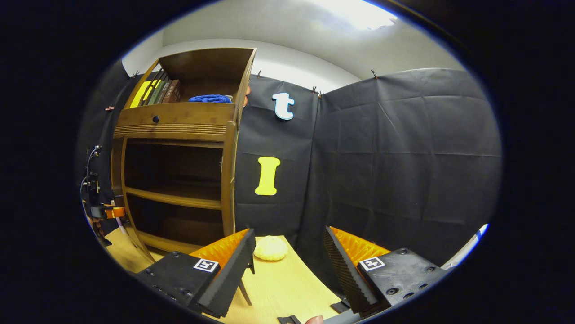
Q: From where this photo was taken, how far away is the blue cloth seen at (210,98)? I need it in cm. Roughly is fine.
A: I'd estimate 46 centimeters.
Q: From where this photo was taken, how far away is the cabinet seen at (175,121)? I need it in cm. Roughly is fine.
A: I'd estimate 35 centimeters.
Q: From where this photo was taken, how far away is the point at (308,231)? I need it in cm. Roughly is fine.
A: I'd estimate 111 centimeters.
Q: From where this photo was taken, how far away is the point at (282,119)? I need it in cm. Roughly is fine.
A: I'd estimate 109 centimeters.
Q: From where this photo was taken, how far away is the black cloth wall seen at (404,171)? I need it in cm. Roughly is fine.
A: I'd estimate 58 centimeters.
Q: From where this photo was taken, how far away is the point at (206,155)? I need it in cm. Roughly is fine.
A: I'd estimate 73 centimeters.
